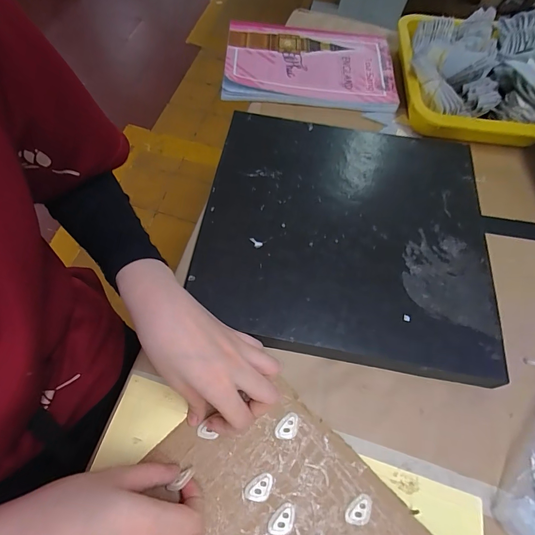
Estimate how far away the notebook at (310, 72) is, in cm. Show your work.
Endpoints: (225, 60), (393, 73)
Real span ~ 25.7 cm
Span in the image = sqrt((393 - 225)**2 + (73 - 60)**2) = 169 px
Focal length ~ 350 px
Distance from the camera = focal length * real span / span in the image = 350 * 25.7 / 169 = 53.2 cm
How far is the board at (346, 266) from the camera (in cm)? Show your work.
Endpoints: (185, 274), (501, 329)
Real span ~ 36.3 cm
Span in the image = sqrt((501 - 185)**2 + (329 - 274)**2) = 321 px
Distance from the camera = focal length * real span / span in the image = 350 * 36.3 / 321 = 39.6 cm
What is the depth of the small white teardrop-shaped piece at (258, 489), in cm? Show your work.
Endpoints: (245, 487), (272, 487)
Real span ~ 2.2 cm
Span in the image = 272 - 245 = 27 px
Distance from the camera = focal length * real span / span in the image = 350 * 2.2 / 27 = 28.5 cm
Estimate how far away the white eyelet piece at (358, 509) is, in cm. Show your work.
Endpoints: (361, 494), (361, 526)
Real span ~ 2.6 cm
Span in the image = 526 - 494 = 32 px
Distance from the camera = focal length * real span / span in the image = 350 * 2.6 / 32 = 28.4 cm
